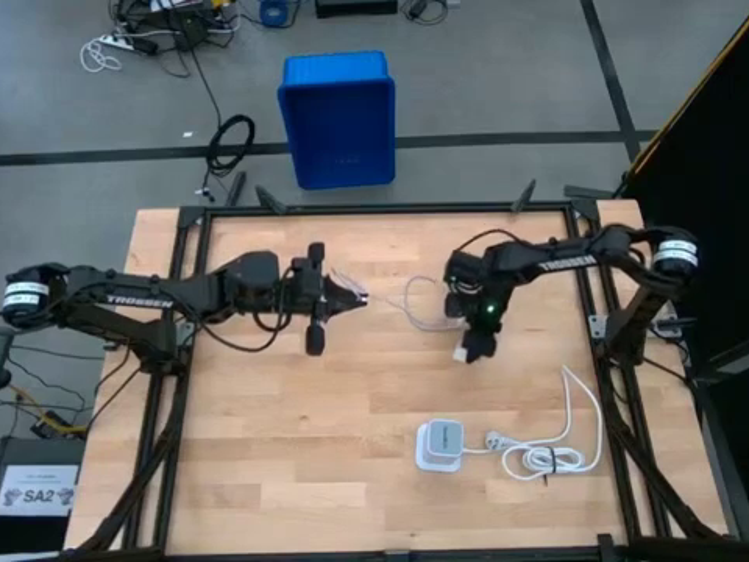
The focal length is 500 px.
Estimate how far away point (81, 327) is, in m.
0.778
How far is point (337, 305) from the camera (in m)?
0.834
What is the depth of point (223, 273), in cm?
80.9
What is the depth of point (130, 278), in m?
0.728
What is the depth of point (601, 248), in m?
0.722
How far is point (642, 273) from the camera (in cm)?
70.1
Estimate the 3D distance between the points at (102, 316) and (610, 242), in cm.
79.6
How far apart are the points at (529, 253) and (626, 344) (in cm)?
27.3
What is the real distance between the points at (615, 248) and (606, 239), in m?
0.022
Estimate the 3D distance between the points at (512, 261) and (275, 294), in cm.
39.6
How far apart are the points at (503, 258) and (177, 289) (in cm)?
53.0
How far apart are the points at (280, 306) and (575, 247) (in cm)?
47.4
